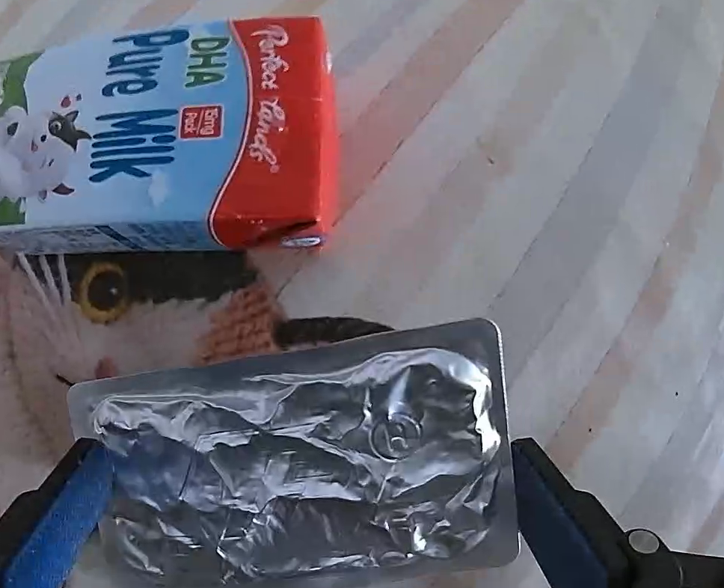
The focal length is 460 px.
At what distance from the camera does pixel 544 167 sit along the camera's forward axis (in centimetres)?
13.4

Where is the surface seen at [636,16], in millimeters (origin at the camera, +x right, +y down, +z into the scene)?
(122, -118, 146)

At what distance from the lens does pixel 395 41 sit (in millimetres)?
134

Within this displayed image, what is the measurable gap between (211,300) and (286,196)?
1.69 inches

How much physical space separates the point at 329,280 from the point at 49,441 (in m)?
0.10

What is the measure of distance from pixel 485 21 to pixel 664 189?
8.6 centimetres

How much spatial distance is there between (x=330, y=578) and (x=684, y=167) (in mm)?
182

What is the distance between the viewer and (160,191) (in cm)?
9.4

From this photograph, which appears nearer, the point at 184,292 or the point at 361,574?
the point at 361,574

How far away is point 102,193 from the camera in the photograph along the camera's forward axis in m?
0.09

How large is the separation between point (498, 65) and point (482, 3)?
28 millimetres

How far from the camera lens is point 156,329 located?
0.392ft

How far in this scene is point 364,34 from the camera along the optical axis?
133 mm

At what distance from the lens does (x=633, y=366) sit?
131 mm

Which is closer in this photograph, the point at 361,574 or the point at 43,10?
the point at 361,574

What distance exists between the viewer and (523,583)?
12.2 centimetres

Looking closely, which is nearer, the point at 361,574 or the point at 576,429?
the point at 361,574

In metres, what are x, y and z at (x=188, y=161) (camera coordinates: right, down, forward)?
(-0.038, -0.030, 0.095)

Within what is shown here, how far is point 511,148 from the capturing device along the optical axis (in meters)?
0.13

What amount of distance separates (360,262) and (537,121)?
75mm

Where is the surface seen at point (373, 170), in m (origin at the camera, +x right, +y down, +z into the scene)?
(0.004, -0.035, 0.129)
